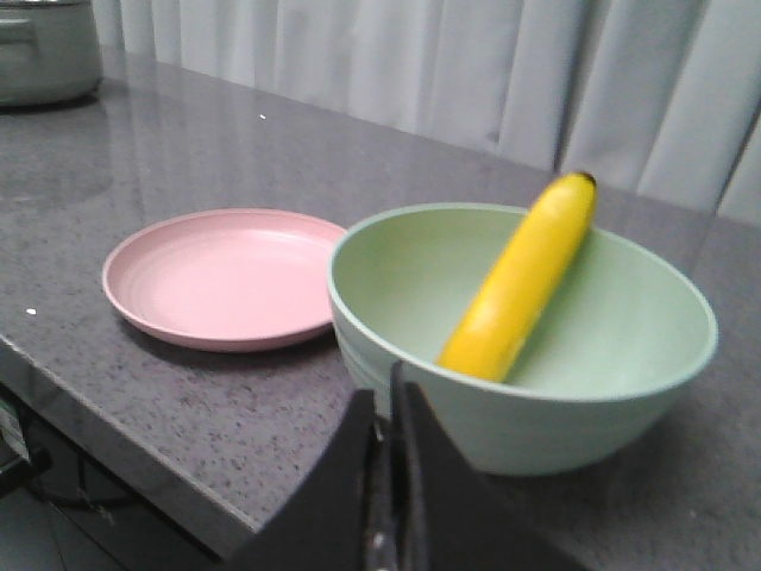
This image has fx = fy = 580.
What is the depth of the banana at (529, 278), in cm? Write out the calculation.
Real size ≈ 4.0 cm
Opposite edges: (496, 260), (554, 293)
Size in pixels = √((554 − 496)² + (293 − 260)²) = 67 px
Depth = focal length × real size ÷ size in pixels = 580 × 4.0 ÷ 67 = 34.6 cm
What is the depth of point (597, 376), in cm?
36.1
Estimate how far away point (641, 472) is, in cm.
33.4
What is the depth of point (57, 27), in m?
0.786
